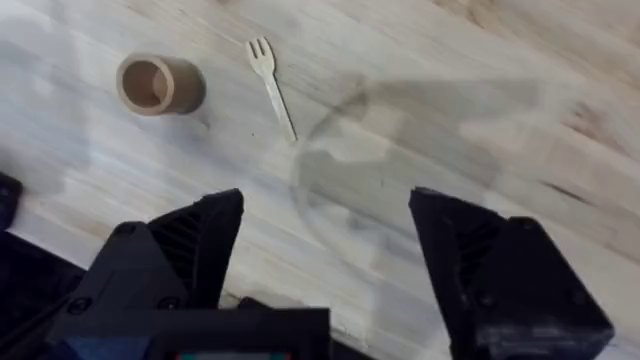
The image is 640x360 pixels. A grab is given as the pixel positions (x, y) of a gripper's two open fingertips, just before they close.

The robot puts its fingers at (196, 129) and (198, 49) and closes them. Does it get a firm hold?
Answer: No

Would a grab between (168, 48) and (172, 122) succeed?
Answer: Yes

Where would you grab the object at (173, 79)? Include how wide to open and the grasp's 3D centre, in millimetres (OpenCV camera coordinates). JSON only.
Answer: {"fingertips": [[159, 45], [164, 124]], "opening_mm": 77, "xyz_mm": [-163, -89, 367]}

